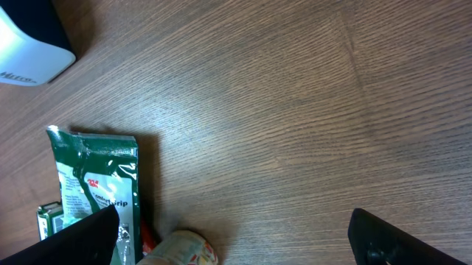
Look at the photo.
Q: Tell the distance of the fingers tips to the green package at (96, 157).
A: Approx. 209 mm
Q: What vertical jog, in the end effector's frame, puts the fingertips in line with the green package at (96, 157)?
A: Down by 56 mm
